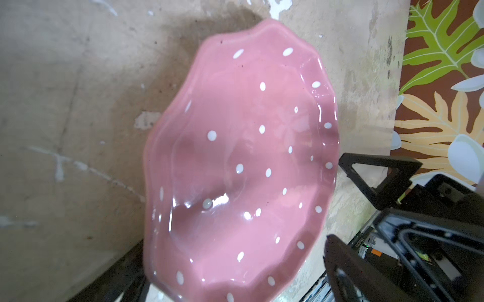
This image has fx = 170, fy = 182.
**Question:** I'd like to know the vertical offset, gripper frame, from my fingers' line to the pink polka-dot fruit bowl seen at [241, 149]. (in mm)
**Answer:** 34 mm up

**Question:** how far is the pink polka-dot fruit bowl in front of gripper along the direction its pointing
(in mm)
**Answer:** about 44 mm

